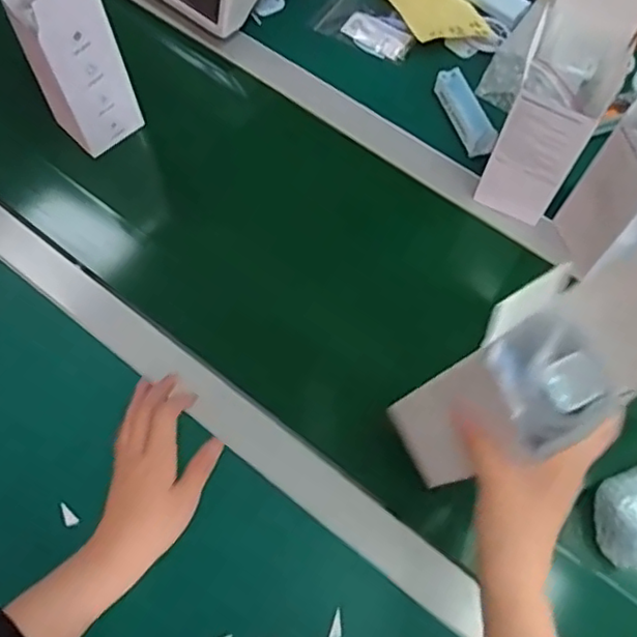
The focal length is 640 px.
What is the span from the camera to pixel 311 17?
2.596 feet

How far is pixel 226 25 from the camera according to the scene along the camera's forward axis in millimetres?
731

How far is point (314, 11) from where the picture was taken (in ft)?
2.605

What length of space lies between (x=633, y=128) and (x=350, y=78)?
36.0 centimetres

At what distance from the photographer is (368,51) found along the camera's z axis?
76.6 centimetres

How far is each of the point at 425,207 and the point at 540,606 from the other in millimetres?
959

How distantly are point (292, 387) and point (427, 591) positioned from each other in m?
0.777

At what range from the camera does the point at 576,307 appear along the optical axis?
0.388 metres

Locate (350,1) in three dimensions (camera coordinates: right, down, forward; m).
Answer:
(0.041, -0.401, 0.807)

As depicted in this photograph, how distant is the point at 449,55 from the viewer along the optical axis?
0.741 m

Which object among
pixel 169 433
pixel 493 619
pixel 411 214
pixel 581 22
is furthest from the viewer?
pixel 411 214

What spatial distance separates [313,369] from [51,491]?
790mm

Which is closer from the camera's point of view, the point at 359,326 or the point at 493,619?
the point at 493,619

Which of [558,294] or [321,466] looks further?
[321,466]

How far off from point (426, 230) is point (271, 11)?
560 millimetres

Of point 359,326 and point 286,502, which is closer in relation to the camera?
point 286,502

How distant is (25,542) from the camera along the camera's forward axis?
528 mm

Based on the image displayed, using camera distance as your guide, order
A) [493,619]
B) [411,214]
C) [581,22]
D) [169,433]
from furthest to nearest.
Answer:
[411,214] > [581,22] > [169,433] > [493,619]

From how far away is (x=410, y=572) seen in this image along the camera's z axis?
560 mm

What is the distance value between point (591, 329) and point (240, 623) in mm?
381

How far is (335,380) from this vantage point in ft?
4.297

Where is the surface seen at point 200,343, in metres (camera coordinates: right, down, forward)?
(-0.236, 0.050, 1.277)

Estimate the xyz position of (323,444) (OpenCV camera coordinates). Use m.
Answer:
(0.010, 0.256, 1.294)
